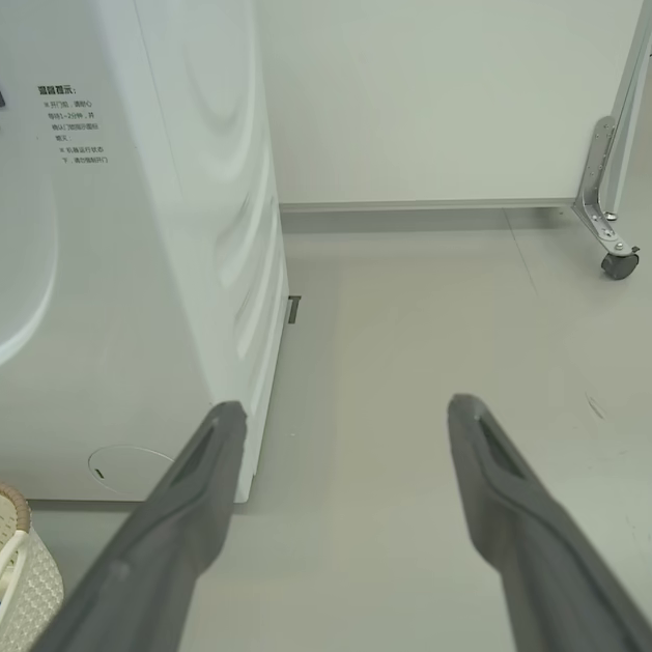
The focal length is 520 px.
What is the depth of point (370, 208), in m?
1.040
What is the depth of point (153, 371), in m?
0.445
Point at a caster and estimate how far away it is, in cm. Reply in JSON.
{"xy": [619, 263], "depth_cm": 91.4}
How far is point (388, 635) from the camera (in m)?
0.505
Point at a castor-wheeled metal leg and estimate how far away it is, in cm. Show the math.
Location: (600, 220)
Edge pixels: (590, 147), (613, 277)
Size in pixels = √((613 − 590)² + (277 − 147)²) = 132 px
Real size ≈ 25.6 cm
Depth = focal length × real size ÷ size in pixels = 520 × 25.6 ÷ 132 = 100.8 cm
